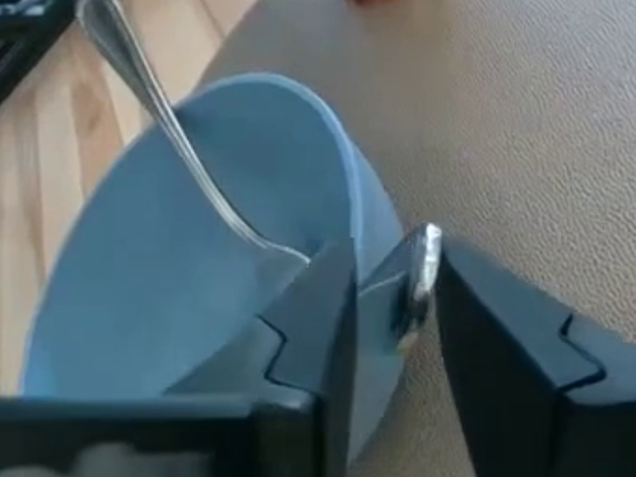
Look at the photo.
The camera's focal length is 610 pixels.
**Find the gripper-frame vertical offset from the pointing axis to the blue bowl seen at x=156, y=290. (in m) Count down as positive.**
0.077

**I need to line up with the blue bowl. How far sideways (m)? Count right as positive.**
-0.089

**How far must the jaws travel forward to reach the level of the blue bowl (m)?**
0.117

